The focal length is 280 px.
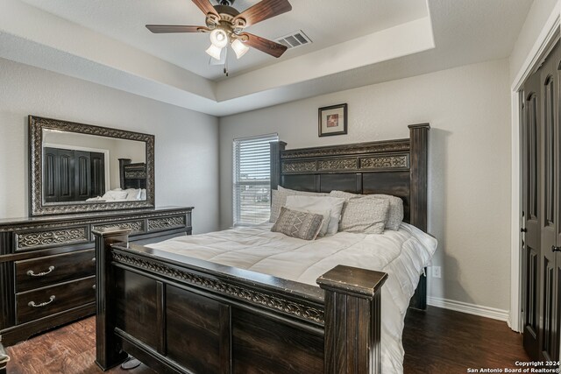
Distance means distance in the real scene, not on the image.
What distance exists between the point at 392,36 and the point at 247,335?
272 cm

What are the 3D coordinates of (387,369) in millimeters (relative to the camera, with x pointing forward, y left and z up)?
(1031, -395, -676)

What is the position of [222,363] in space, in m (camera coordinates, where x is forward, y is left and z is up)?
(1.29, 0.27, -0.82)

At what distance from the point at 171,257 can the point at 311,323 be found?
0.91 metres

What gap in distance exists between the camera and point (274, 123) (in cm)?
405

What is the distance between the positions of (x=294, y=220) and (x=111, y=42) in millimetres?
2466

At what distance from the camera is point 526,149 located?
83.4 inches

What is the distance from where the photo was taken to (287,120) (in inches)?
155

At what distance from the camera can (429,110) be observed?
294 centimetres

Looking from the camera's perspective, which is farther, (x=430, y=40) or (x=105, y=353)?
(x=430, y=40)

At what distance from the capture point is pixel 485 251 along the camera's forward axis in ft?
8.78

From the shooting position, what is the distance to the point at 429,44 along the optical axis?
2.40 metres

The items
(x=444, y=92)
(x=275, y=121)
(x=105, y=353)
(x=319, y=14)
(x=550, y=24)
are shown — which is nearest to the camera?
(x=550, y=24)

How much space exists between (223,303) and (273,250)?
0.64 meters

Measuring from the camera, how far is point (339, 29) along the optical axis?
259 cm

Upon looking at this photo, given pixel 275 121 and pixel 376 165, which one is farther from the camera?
pixel 275 121

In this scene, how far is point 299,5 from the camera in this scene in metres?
2.25

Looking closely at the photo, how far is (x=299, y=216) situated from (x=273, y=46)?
1.44m

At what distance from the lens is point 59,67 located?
271cm

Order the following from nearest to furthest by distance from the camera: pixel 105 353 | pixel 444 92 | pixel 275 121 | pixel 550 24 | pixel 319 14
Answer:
pixel 550 24 < pixel 105 353 < pixel 319 14 < pixel 444 92 < pixel 275 121

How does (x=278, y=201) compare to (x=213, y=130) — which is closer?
(x=278, y=201)

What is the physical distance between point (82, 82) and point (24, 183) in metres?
1.20

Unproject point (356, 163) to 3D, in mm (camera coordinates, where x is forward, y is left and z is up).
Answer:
(3223, -879, 274)
